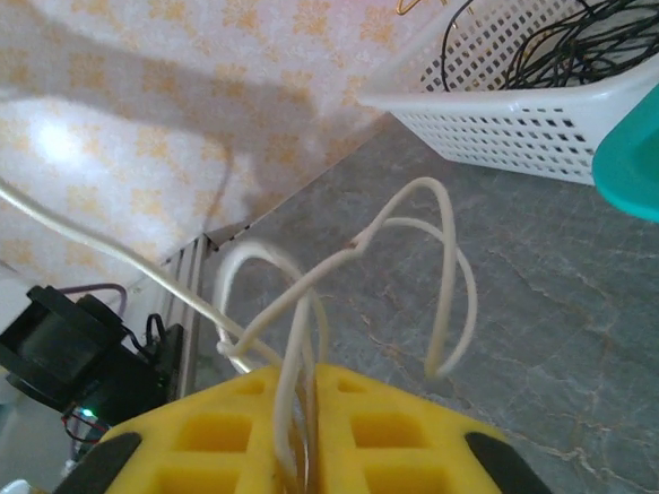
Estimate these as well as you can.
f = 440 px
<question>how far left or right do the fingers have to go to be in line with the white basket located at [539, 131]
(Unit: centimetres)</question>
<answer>right by 14.2</answer>
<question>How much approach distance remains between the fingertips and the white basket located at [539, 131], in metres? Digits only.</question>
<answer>0.191</answer>
